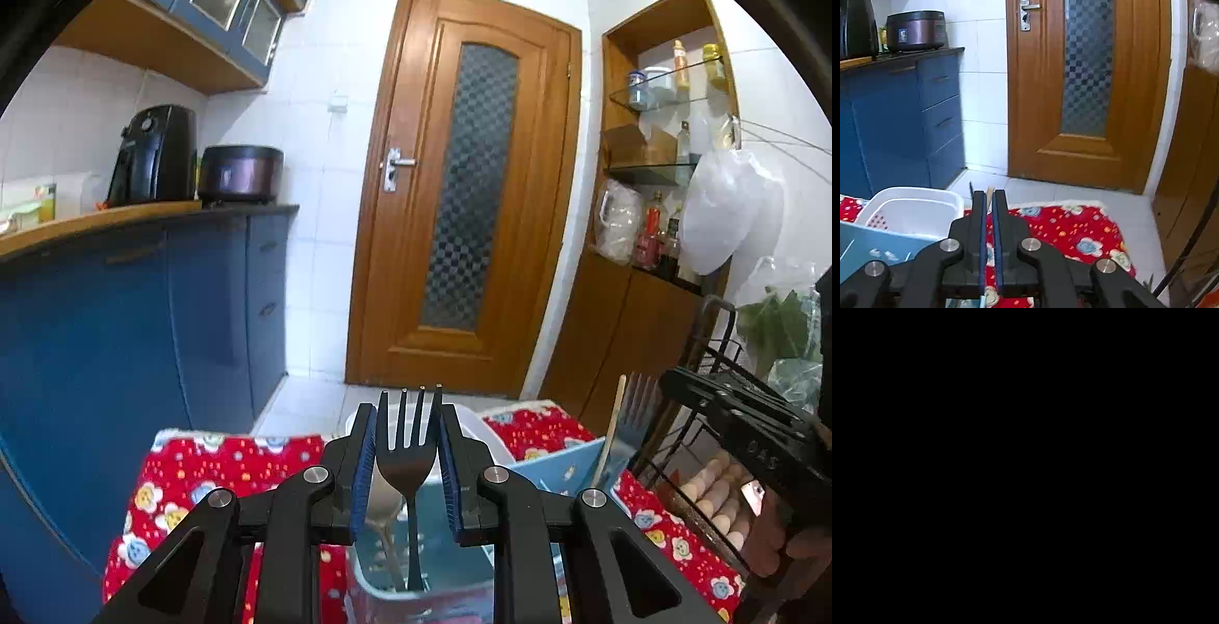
(1) At what distance from the camera does the wooden door located at column 1086, row 19 appear? Use a full sentence.
Solution: The camera is separated from the wooden door located at column 1086, row 19 by 1.059 metres.
(2) distance from camera to the surface at column 887, row 30? Use a full sentence.
Solution: The depth at the surface at column 887, row 30 is 0.955 metres.
(3) Depth difference? the white slotted basket located at column 911, row 210 vs. the blue box located at column 855, row 250. Use a full sentence.
Solution: The depth gap between the blue box located at column 855, row 250 and the farther white slotted basket located at column 911, row 210 is 0.145 metres.
(4) Which is more close to camera, the surface at column 1052, row 120 or the red cloth located at column 1066, row 230? Use a full sentence.
Solution: In the comparison between the surface at column 1052, row 120 and the red cloth located at column 1066, row 230, the closer to the camera is the red cloth located at column 1066, row 230.
(5) In this picture, how far from the camera is the surface at column 1090, row 107? Use a full sentence.
Solution: Looking through the camera, the surface at column 1090, row 107 is about 1.256 metres away.
(6) How far is the surface at column 1113, row 48 from me, looking through this camera? Use a full sentence.
Solution: The camera is separated from the surface at column 1113, row 48 by 1.094 metres.
(7) So which is further, the surface at column 980, row 283 or the surface at column 1184, row 71? Use a full sentence.
Solution: As for the surface at column 980, row 283 and the surface at column 1184, row 71, the farther away is the surface at column 1184, row 71.
